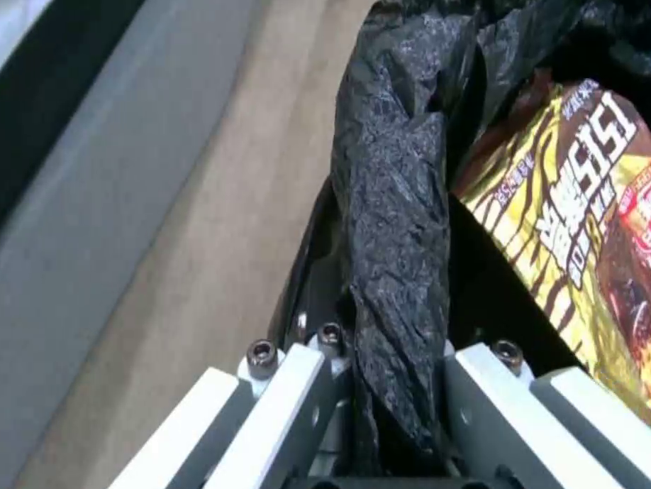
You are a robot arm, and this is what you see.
How far back from the lens is the point at (318, 84)?
About 65.1 centimetres.
Assess if the point at (262, 133) is at a larger distance from the camera than the point at (420, 50).
Yes.
If I'm looking through this camera, how far away is the point at (379, 100)?
About 11.9 centimetres.
Estimate depth: the point at (147, 363).
About 44.8 centimetres.
In this image, which is closer: the point at (271, 238) or the point at (55, 84)?
The point at (55, 84).
What is the true 3D distance from the point at (420, 50) to the point at (147, 363)?
About 45.0 centimetres.
